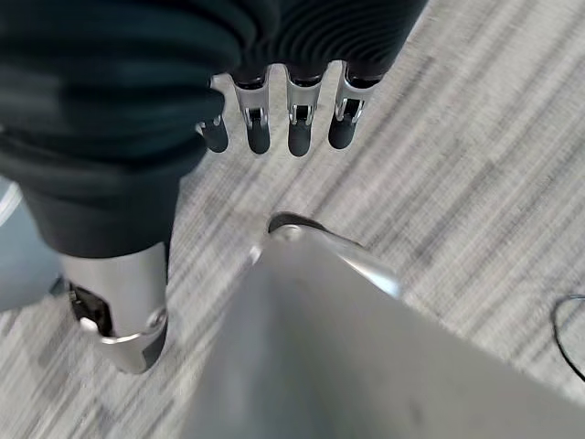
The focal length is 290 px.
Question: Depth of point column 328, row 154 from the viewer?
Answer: About 49.7 centimeters.

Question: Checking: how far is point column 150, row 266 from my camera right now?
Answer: About 6.3 centimeters.

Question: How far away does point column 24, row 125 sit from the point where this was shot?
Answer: About 4.4 centimeters.

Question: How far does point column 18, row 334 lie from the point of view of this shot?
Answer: About 58.7 centimeters.

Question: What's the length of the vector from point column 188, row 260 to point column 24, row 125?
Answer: About 50.0 centimeters.

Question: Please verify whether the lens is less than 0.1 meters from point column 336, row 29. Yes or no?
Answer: Yes.

